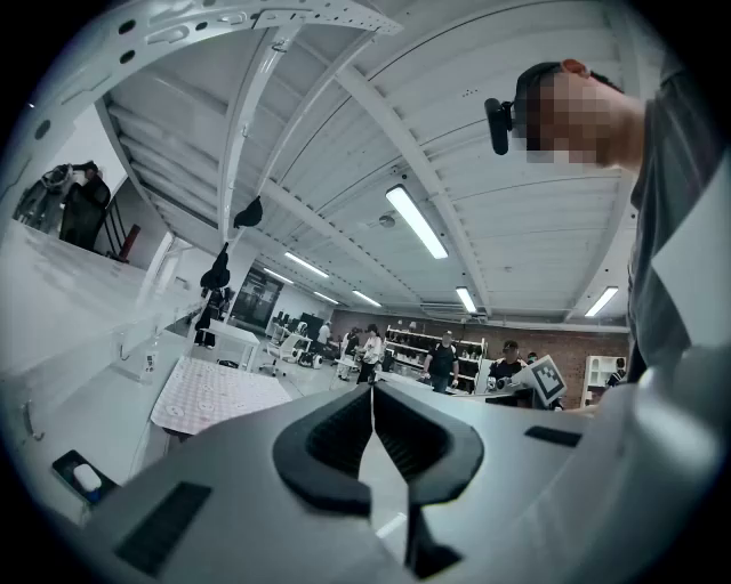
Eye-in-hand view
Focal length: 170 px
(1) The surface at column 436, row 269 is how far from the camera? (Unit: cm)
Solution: 311.7
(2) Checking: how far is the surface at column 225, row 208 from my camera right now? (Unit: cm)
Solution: 47.2
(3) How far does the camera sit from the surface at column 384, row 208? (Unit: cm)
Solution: 218.3
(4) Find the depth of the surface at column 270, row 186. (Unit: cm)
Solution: 213.7
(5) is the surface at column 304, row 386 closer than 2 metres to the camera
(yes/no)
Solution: no
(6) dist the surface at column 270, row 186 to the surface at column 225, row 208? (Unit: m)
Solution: 2.315
